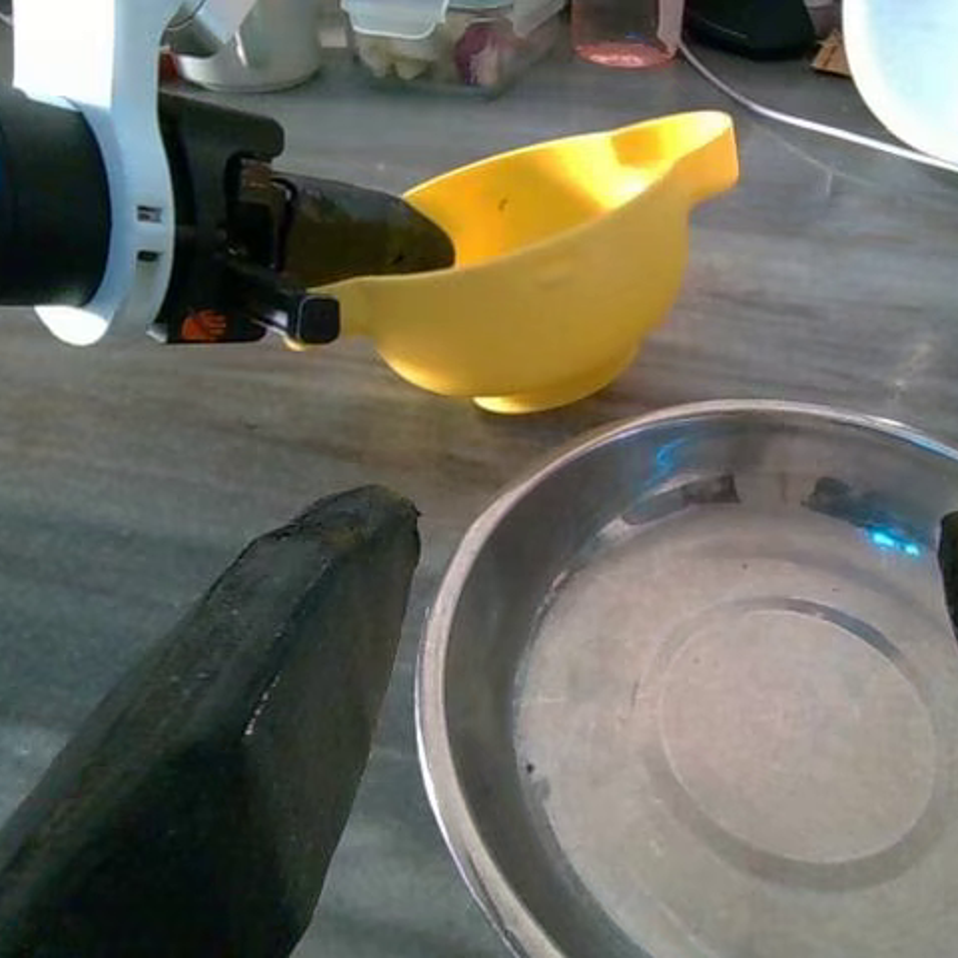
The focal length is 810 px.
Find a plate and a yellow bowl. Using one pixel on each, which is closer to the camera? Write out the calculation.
Plate: at (701, 727), depth ~ 17.8 cm
Yellow bowl: at (559, 260), depth ~ 20.1 cm
Comparison: 17.8 < 20.1
Answer: plate
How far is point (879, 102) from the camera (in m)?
0.40
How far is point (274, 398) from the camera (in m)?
0.26
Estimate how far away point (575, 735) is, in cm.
17.2
